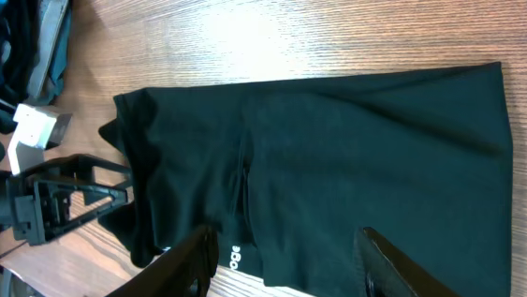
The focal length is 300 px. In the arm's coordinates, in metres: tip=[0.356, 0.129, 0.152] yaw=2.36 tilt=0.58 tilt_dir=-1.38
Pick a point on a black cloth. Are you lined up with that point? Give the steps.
Black cloth: at (291, 162)
Going straight down, the gripper lands at: (384, 154)
Gap right in the picture ≈ -0.081 m
Gap up in the picture ≈ -0.015 m
Picture right, in the arm's axes = (cos(yaw), sin(yaw)) = (cos(2.36), sin(2.36)) = (-0.710, 0.704)
Picture up, in the arm's axes = (-sin(yaw), cos(yaw)) = (-0.704, -0.710)
Move = gap right × picture right + gap up × picture up = -0.081 × (-0.710, 0.704) + (-0.015) × (-0.704, -0.710) = (0.068, -0.046) m
New position = tip + move = (0.356, 0.129) + (0.068, -0.046) = (0.424, 0.083) m
Length of the move = √(0.068² + (-0.046)²) = 0.082 m
Lined up (within 0.02 m)? 0.082 ≥ 0.02, so no
